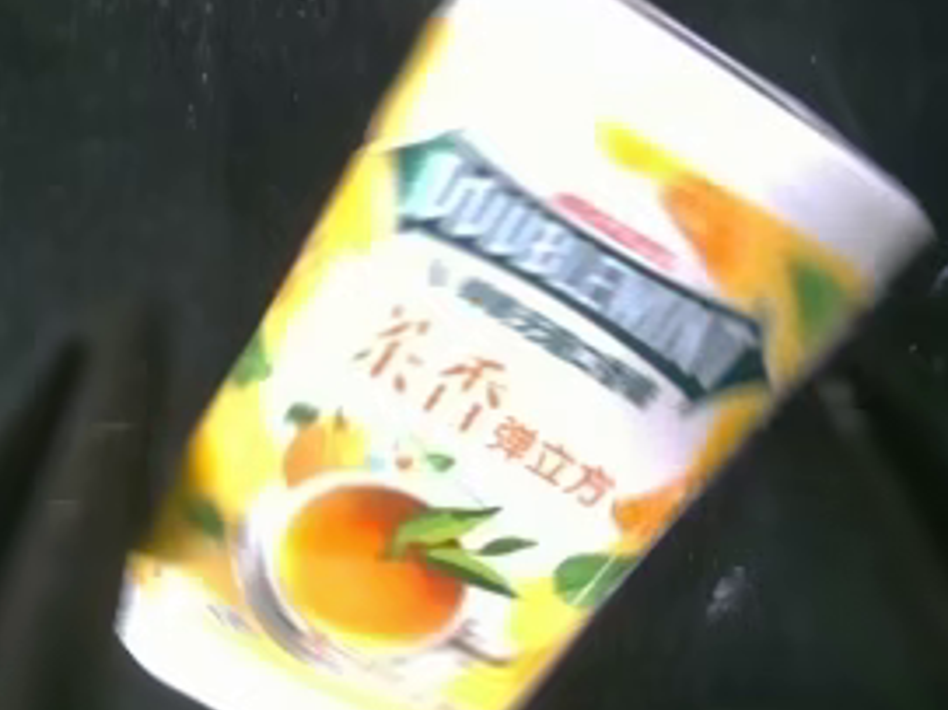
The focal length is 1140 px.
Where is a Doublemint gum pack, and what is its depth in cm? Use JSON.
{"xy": [606, 243], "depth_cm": 9.0}
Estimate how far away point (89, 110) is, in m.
0.136
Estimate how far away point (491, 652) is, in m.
0.107
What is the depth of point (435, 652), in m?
0.107
